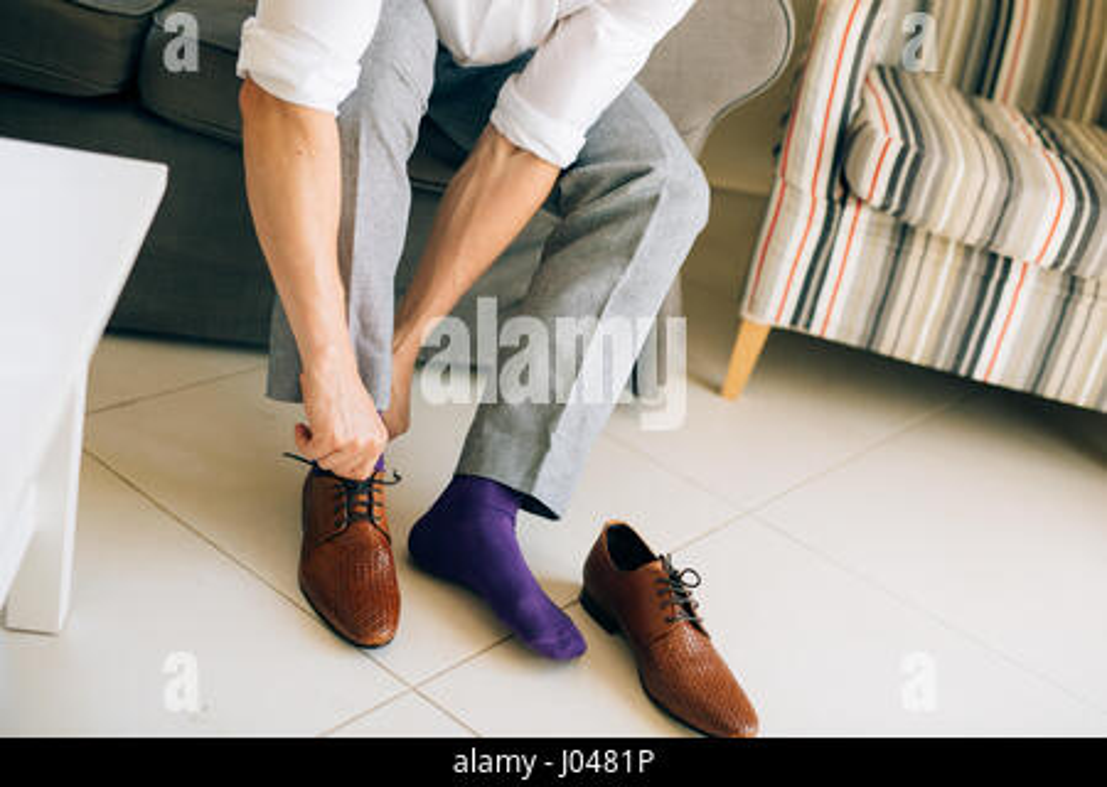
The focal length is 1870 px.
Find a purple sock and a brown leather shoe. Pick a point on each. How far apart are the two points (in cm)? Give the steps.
Purple sock: pixel (490, 561), depth ≈ 192.0 cm
Brown leather shoe: pixel (665, 633), depth ≈ 189.3 cm
Gap in the image plane ≈ 19.1 cm
Depth gap = 192.0 - 189.3 = 2.7 cm
Straight-line distance = sqrt(gap in the image plane^2 + depth gap^2) = sqrt(19.1^2 + 2.7^2) = 19.3 cm
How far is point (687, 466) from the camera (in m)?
2.354
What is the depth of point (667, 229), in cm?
200.7
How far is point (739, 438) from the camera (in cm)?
247.0
